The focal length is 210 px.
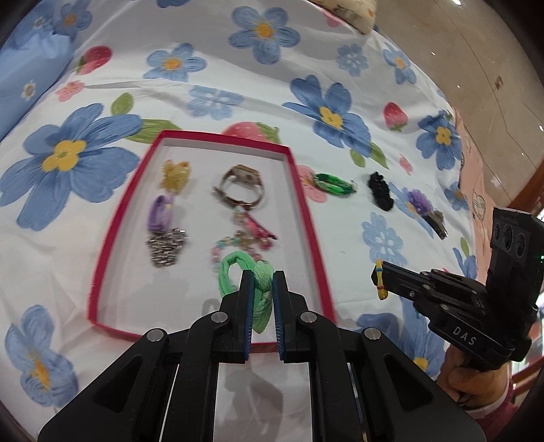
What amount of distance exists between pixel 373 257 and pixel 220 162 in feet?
0.89

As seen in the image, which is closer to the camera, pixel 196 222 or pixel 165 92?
pixel 196 222

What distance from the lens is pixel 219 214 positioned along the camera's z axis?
24.6 centimetres

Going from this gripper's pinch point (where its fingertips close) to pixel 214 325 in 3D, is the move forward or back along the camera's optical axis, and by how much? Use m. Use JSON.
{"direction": "back", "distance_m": 0.056}

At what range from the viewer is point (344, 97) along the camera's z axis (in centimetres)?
50.8

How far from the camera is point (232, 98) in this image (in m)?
0.38

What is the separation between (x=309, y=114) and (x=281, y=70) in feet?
0.47

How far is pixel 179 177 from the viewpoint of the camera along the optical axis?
23.7cm

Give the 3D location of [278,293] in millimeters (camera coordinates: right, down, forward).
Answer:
(8, 33, 96)

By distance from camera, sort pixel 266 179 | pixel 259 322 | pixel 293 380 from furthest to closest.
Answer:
pixel 266 179 > pixel 293 380 > pixel 259 322

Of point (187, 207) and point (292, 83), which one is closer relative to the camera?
point (187, 207)

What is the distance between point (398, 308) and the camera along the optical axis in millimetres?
209

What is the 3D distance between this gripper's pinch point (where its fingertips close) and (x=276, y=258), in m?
0.10

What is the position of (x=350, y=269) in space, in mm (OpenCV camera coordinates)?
(115, 59, 252)

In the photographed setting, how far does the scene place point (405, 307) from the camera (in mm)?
217

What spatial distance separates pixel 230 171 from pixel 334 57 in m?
0.49

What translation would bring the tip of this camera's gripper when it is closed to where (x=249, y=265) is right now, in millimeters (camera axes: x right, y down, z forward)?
(-8, -7, 9)

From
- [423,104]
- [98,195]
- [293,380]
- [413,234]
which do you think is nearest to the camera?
[293,380]

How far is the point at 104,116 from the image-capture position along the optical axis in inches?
10.43

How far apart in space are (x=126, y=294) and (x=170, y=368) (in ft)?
0.42

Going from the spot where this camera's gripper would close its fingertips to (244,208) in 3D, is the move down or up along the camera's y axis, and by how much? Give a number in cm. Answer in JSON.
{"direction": "up", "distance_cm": 5.3}

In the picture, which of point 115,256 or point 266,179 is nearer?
point 115,256

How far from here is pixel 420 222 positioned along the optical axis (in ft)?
1.25

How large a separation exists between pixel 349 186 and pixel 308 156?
93 mm

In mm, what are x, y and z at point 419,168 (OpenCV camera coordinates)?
(576, -203, 591)

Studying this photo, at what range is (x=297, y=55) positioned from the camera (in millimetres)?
411

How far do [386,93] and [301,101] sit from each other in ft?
1.08
